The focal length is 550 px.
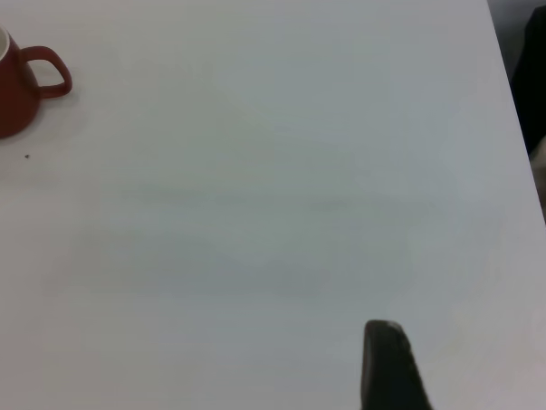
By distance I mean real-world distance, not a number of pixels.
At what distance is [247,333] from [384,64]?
1.113 ft

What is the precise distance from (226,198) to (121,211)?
0.10 m

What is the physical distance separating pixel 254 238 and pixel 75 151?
0.647 feet

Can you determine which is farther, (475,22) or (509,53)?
(509,53)

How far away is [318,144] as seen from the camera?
0.56 metres

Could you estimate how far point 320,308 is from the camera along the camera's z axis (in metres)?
0.48

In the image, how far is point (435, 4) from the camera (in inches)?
26.41

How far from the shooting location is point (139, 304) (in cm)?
47.2

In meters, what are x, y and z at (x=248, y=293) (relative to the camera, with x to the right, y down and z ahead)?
(-0.021, 0.078, 0.482)

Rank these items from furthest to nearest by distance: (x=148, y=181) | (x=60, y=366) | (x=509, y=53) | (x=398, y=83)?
(x=509, y=53) > (x=398, y=83) > (x=148, y=181) > (x=60, y=366)

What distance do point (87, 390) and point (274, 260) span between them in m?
0.19

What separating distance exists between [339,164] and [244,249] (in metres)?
0.13

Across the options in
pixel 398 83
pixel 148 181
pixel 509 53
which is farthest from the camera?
pixel 509 53

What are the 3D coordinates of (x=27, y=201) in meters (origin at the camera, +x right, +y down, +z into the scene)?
(-0.227, -0.003, 0.512)

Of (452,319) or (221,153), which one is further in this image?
(221,153)

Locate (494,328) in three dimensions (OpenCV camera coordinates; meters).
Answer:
(0.192, 0.107, 0.482)

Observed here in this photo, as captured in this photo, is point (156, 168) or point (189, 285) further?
point (156, 168)

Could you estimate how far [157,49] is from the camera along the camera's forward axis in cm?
60.8

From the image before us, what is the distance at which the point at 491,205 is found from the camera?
1.778ft

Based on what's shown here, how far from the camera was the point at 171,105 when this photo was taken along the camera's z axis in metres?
0.57

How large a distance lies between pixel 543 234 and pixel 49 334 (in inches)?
17.94

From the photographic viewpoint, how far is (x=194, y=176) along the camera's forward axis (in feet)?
1.75

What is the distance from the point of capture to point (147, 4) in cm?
64.0
